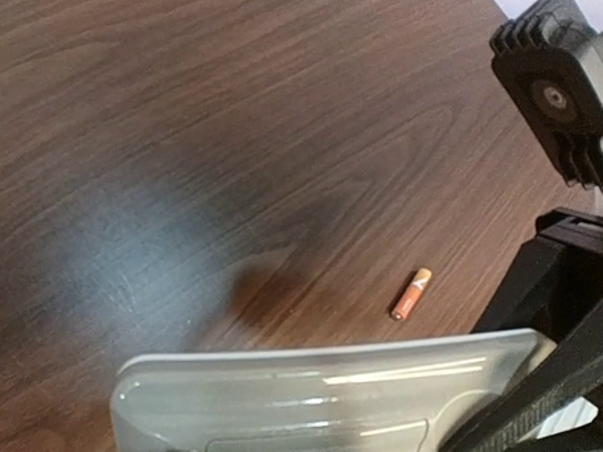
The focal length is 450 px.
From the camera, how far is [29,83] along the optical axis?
0.239 metres

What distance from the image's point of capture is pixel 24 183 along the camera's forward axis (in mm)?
222

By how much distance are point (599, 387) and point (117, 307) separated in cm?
22.6

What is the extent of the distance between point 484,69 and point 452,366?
0.430 m

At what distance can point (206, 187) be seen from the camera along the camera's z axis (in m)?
0.270

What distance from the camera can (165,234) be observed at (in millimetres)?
250

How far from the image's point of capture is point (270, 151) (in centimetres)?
29.7

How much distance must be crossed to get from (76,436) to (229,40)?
28.4 centimetres

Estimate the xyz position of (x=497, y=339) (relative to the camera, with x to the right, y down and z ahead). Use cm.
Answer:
(5.6, 3.1, 11.6)

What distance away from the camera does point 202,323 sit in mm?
245

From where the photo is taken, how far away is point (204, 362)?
9.5cm

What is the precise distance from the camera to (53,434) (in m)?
0.191

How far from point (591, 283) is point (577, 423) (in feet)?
1.126

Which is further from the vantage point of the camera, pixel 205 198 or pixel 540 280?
pixel 205 198

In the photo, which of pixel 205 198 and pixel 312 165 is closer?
pixel 205 198

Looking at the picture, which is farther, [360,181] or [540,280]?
[360,181]

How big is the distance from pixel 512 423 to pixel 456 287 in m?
0.242

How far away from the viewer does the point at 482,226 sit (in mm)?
365

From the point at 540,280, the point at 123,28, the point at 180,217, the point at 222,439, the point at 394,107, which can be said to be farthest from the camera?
the point at 394,107

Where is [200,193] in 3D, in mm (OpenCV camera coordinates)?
(-62, -20, 267)

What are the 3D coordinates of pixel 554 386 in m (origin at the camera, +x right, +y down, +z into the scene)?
(0.066, 0.040, 0.098)

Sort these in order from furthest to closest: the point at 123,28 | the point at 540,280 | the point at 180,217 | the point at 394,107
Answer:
the point at 394,107
the point at 123,28
the point at 180,217
the point at 540,280

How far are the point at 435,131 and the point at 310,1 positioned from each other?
0.159m
